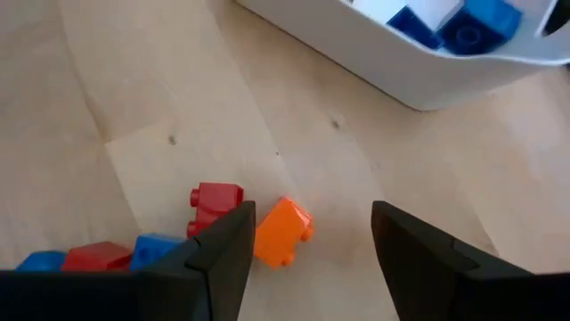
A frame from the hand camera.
Would the red block at x=214, y=204 need to travel left to come in line with the gripper, which stays still? Return a boolean. -> false
Looking across the image horizontally, which side of the orange block at x=280, y=233 are the gripper fingers on? -> right
Which vertical direction, in this photo, should the gripper move to put distance between itself and the orange block at x=280, y=233? -> up
Is advancing the gripper 7 centimetres enough to take its fingertips past the red block at x=214, y=204? Return a boolean. -> true
Does forward motion of 6 centimetres put the gripper's fingertips on the far side of the point level with the orange block at x=280, y=233? Return a boolean. -> true
